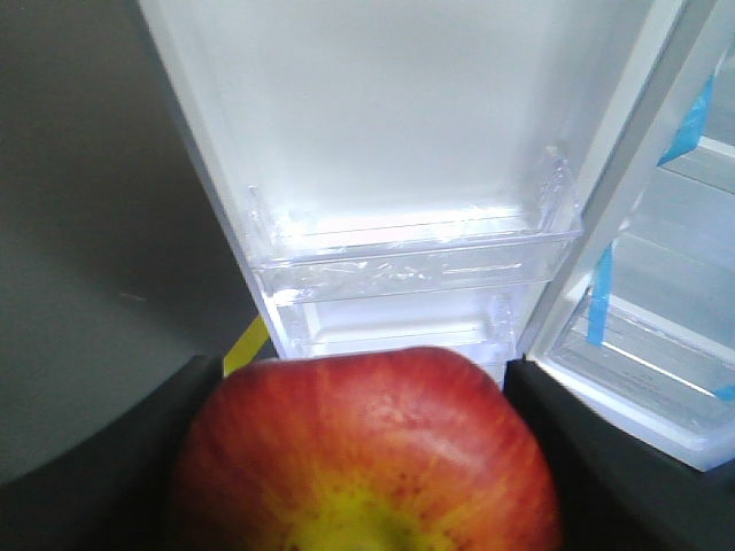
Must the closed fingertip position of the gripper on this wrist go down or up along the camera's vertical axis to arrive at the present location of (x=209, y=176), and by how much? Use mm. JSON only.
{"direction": "up", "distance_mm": 95}

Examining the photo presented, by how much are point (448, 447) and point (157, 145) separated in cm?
169.2

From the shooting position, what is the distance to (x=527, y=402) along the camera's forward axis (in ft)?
0.342

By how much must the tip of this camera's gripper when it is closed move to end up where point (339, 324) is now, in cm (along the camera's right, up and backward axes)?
(-4.0, -5.9, -65.5)

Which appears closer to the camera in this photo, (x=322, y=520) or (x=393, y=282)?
(x=322, y=520)

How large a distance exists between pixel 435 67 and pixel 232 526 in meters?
0.389

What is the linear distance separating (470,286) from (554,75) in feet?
0.672

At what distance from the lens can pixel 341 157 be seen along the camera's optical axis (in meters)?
0.487

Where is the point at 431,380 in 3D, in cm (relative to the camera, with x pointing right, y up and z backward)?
(1.1, -2.0, -9.6)

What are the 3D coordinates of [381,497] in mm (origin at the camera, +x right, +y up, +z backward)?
(2, -35, -85)

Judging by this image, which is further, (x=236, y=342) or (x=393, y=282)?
(x=236, y=342)

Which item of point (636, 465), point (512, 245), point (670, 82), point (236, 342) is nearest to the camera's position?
point (636, 465)

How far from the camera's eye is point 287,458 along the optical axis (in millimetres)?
87

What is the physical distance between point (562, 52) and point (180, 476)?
16.29 inches

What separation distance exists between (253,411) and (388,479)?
24 mm

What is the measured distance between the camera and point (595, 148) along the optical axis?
469mm

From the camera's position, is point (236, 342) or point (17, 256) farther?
point (17, 256)

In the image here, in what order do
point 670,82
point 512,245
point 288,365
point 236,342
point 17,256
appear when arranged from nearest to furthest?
point 288,365 < point 670,82 < point 512,245 < point 236,342 < point 17,256

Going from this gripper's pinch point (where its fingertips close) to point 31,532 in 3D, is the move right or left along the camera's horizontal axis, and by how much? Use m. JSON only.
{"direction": "left", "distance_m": 0.035}

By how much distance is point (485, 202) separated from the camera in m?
0.555

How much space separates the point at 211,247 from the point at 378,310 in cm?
78.4

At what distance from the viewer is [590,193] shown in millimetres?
550

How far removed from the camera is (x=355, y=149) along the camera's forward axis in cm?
48.0

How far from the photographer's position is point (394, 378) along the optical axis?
0.312 ft

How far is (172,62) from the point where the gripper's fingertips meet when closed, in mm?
309

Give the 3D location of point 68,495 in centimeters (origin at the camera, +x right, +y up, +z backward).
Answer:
(-3.6, -2.8, -6.8)

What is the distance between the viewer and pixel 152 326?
4.268 ft
